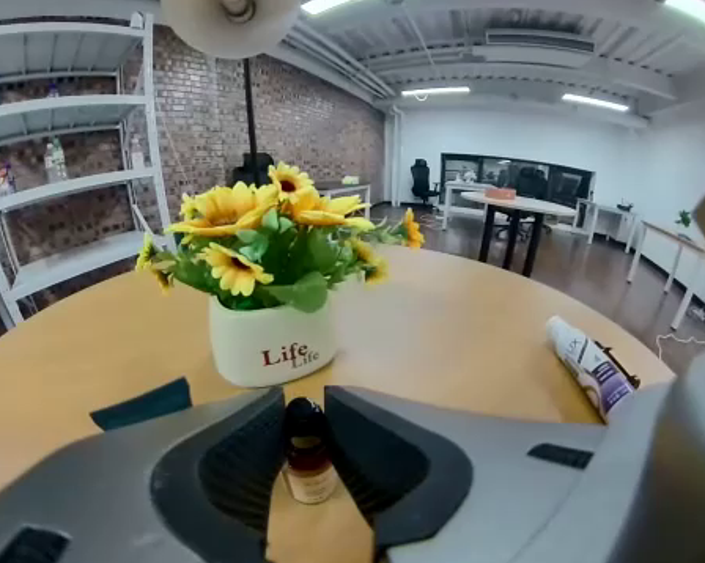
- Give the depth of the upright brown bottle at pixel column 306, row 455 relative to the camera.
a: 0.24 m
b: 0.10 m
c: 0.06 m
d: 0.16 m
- b
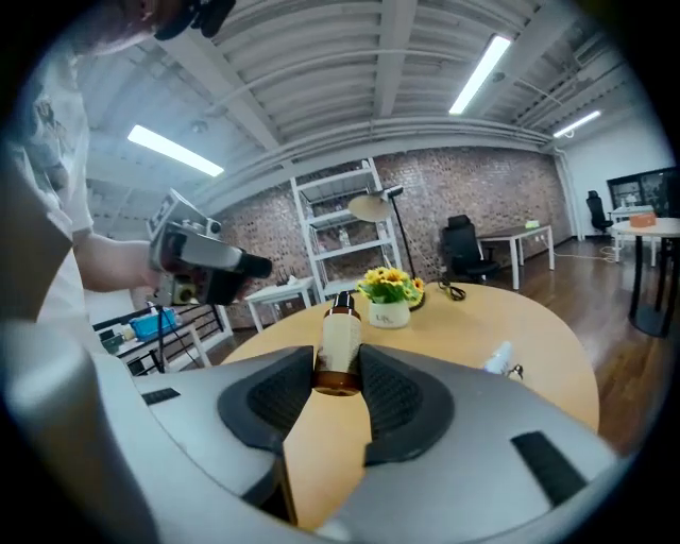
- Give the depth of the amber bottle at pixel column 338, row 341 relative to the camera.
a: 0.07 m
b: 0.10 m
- b
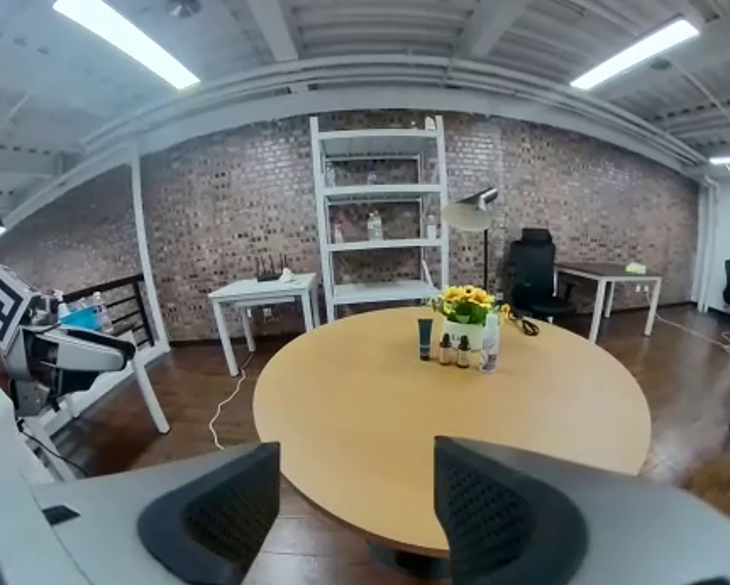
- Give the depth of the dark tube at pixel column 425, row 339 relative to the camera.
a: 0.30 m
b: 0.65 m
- b
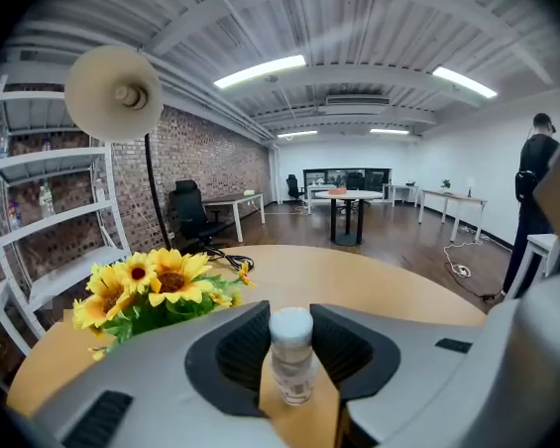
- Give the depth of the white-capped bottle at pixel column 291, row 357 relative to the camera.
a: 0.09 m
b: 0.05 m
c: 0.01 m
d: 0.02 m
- a
